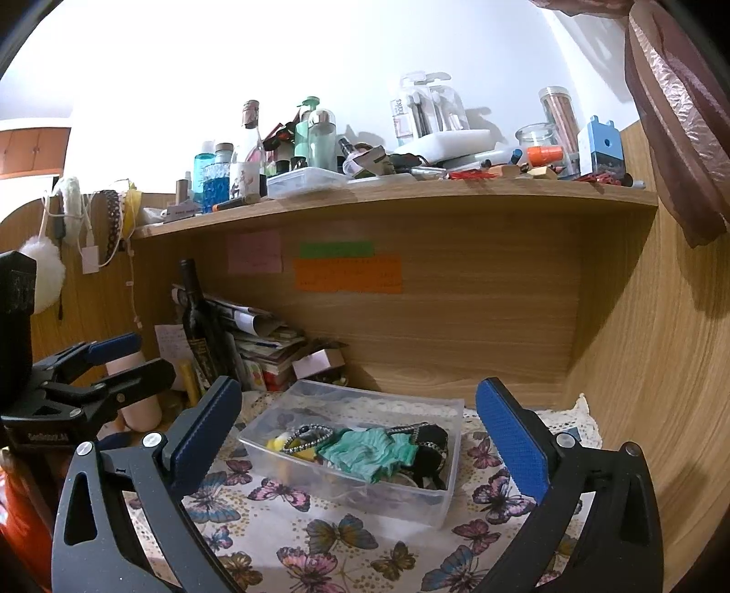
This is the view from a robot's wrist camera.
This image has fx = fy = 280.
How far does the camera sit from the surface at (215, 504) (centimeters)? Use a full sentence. The range from the camera to the surface at (215, 504) is 24.9 centimeters.
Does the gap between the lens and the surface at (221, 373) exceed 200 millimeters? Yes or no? yes
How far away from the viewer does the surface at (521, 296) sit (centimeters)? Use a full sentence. The surface at (521, 296) lies at roughly 40.7 centimeters from the camera.
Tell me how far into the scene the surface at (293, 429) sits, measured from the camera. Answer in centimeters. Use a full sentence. The distance from the camera to the surface at (293, 429) is 41.2 centimeters.
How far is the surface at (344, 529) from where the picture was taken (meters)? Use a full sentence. The depth of the surface at (344, 529) is 0.231 meters.
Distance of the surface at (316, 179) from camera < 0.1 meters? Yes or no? no
